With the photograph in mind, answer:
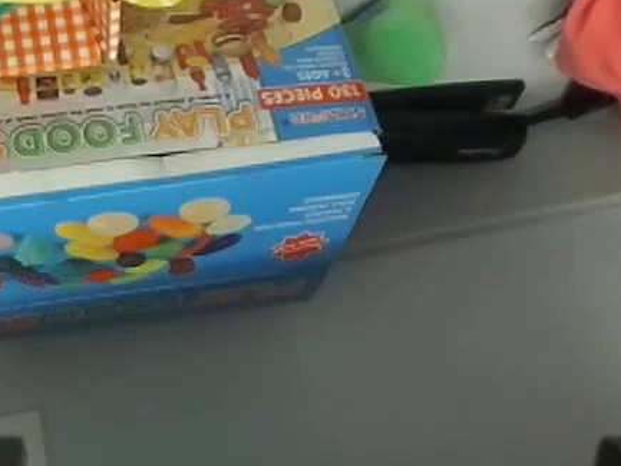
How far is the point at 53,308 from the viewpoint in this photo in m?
0.708

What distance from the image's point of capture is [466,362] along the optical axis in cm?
87.0

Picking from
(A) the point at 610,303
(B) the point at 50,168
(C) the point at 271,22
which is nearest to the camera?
(B) the point at 50,168

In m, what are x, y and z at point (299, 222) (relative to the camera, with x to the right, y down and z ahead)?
(-0.009, -0.006, 0.688)

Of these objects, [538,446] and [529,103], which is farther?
[529,103]

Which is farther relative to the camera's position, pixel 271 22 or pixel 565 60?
pixel 565 60

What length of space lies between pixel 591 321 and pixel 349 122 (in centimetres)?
34.5

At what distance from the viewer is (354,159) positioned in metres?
0.646

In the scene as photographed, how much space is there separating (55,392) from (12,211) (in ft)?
0.902

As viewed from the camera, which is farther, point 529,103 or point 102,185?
point 529,103

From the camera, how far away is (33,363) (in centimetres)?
83.3

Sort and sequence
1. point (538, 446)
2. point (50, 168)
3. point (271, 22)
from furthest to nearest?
point (538, 446), point (271, 22), point (50, 168)

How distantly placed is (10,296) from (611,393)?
473 millimetres

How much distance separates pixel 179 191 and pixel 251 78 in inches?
3.49

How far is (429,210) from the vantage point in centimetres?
93.0

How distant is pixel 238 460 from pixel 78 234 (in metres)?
0.265

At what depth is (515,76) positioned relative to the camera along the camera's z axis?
3.054 feet

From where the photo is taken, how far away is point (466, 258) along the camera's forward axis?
92.0 cm

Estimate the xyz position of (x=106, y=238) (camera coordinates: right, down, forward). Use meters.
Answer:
(-0.125, 0.003, 0.640)

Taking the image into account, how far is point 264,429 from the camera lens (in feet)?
2.700

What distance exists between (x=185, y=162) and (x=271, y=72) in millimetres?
88

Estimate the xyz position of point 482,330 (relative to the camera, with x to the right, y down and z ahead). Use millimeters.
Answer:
(134, 80, 885)

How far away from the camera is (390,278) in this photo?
0.904 m
